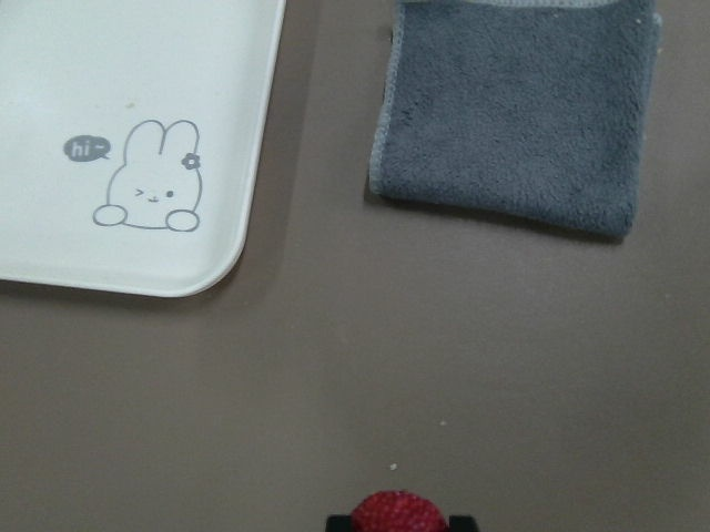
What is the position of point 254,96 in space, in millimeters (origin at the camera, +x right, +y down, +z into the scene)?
(-55, -91, 279)

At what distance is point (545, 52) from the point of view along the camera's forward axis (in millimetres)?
255

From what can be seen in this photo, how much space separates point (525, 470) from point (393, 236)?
0.392ft

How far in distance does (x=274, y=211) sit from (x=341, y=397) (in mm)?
99

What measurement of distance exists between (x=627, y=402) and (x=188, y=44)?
0.960 ft

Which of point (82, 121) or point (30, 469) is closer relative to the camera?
point (30, 469)

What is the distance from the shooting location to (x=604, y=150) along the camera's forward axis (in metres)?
0.24

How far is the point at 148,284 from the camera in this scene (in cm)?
25.7

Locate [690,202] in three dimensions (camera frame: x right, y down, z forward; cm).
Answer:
(15.5, -2.9, 23.7)

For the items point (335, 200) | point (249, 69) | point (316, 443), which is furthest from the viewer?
point (249, 69)

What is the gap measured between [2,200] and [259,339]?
17.1cm

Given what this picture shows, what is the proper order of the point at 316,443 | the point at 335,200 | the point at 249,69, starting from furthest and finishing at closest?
the point at 249,69, the point at 335,200, the point at 316,443

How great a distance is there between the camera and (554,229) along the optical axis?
242mm

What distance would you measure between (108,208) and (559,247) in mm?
232

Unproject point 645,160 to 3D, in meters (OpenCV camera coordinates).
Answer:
(0.138, -0.050, 0.244)

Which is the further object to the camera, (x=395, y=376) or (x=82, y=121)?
(x=82, y=121)

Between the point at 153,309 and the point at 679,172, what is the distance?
26.3 cm

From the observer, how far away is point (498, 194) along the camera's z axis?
0.23 meters

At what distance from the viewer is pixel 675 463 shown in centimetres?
21.1

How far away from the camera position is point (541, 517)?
212mm

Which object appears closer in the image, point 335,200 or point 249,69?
point 335,200

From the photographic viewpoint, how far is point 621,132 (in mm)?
237

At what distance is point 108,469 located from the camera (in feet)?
0.79
